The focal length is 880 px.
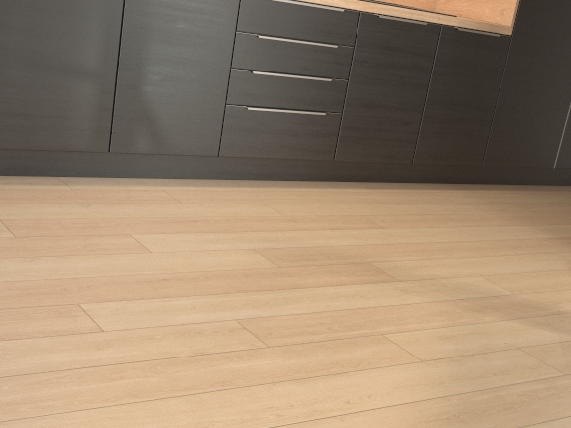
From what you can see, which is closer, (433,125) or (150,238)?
(150,238)

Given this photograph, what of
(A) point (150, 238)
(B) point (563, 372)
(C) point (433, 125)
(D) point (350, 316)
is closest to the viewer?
(B) point (563, 372)

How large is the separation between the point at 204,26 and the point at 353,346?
5.81ft

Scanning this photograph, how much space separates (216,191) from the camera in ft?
12.2

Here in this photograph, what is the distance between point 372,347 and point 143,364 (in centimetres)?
65

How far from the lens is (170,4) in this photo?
11.5 ft

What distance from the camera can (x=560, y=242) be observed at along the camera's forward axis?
3.85m

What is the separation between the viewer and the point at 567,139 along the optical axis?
16.6 ft

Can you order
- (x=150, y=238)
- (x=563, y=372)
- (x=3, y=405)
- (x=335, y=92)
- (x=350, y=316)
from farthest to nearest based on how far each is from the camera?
(x=335, y=92), (x=150, y=238), (x=350, y=316), (x=563, y=372), (x=3, y=405)

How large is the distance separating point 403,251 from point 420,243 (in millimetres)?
172

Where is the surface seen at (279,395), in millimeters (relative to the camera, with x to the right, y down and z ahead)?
(-14, 415, 1992)

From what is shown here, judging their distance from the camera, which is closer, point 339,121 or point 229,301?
point 229,301

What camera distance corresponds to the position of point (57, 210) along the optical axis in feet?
10.2

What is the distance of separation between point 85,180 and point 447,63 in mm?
1904

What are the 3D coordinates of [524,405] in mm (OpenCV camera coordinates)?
(595, 476, 2148)

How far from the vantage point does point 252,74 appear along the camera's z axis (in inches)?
150

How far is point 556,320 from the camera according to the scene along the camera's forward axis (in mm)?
2820

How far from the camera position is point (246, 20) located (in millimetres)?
3720

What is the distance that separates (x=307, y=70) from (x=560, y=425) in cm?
228

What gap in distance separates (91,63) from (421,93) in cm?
169

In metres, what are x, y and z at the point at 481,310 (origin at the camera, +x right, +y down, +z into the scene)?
(0.63, 0.31, 2.79)

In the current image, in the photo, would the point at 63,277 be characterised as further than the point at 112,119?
No

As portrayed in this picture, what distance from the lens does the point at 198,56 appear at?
12.0ft
